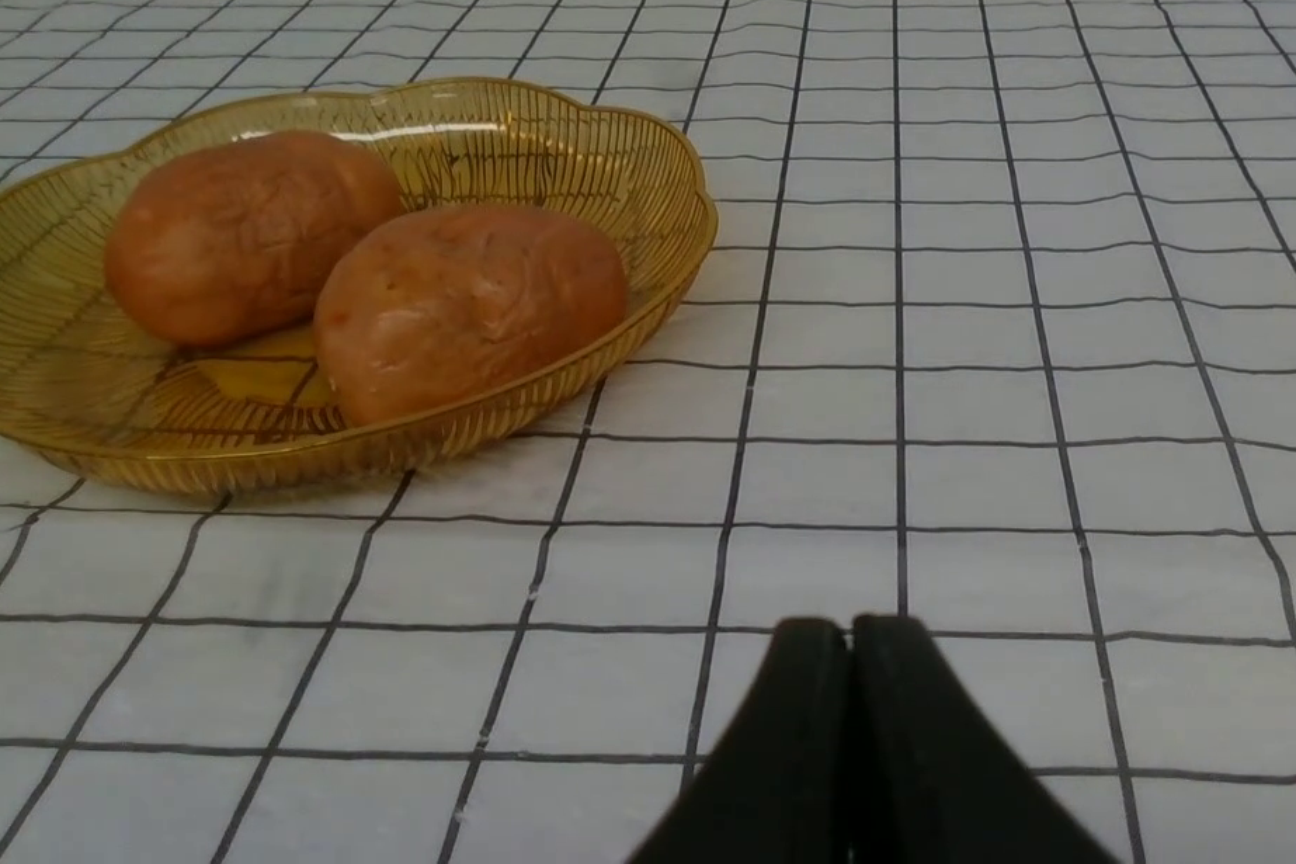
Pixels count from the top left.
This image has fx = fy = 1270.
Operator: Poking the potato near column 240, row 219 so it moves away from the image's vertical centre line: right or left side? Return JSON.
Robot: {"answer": "right"}
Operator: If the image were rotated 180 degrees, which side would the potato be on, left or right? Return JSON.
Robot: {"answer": "right"}
